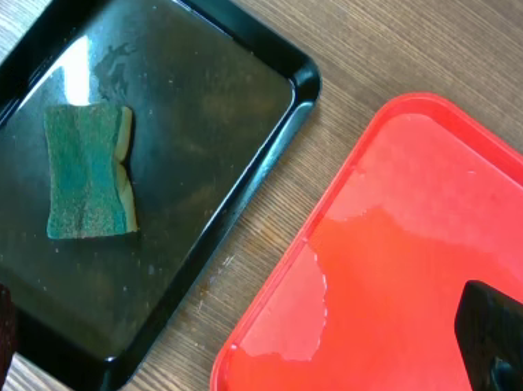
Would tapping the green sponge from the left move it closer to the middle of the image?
yes
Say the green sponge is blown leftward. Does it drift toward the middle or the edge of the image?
the edge
